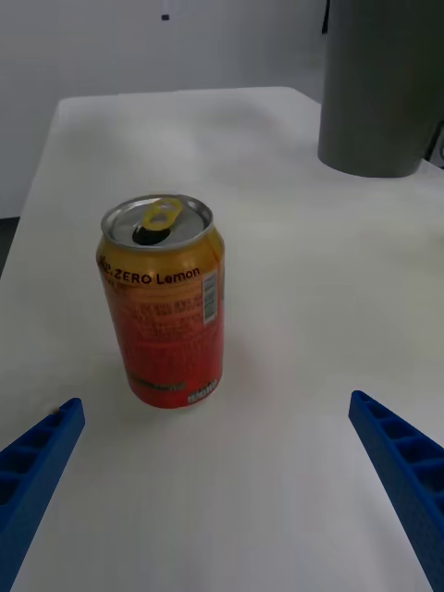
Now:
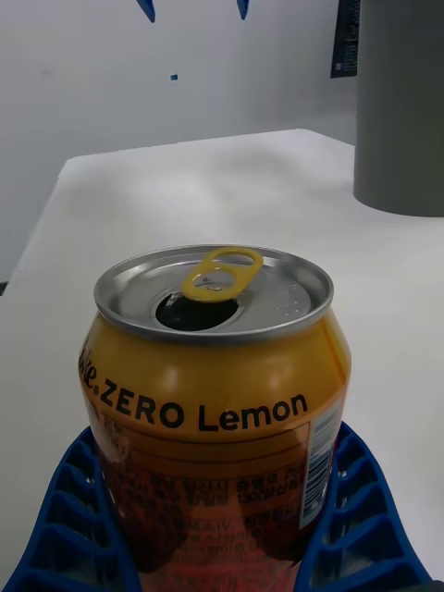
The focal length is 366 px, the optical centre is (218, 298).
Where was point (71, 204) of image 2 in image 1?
[68, 146]
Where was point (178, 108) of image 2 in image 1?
[168, 53]
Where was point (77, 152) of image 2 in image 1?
[63, 91]
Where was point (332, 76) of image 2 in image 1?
[323, 31]
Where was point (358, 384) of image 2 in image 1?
[285, 286]
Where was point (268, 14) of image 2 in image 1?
out of view
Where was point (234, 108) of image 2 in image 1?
[224, 58]
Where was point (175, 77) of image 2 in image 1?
[166, 17]
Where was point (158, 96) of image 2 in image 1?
[148, 39]
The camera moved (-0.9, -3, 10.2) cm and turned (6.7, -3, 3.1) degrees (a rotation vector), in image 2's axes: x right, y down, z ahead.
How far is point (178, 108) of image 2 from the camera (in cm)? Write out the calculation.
Same point in image 1: (168, 53)
Lens distortion: too large to triangulate
Depth ≈ 155.0 cm
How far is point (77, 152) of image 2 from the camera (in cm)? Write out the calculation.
Same point in image 1: (63, 91)
Lens distortion: small
With the camera's turn undone = (63, 91) rotated by (-6.7, 3, -3.1) degrees = (84, 155)
Parallax in x = 84 - 77 = 7 px, too small to triangulate
Depth ≈ 157.2 cm
